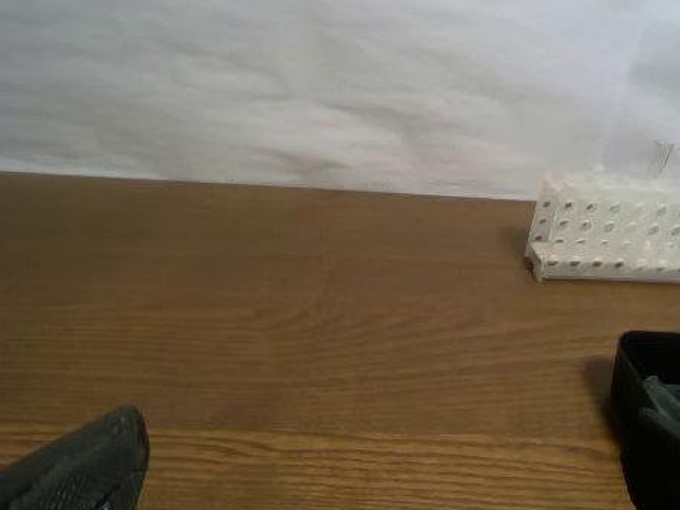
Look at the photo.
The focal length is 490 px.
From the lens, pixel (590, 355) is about 36.7 centimetres away.
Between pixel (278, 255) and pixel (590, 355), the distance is 29.6 centimetres.
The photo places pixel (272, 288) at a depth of 44.1 centimetres.
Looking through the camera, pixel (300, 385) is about 34.0 centimetres away.
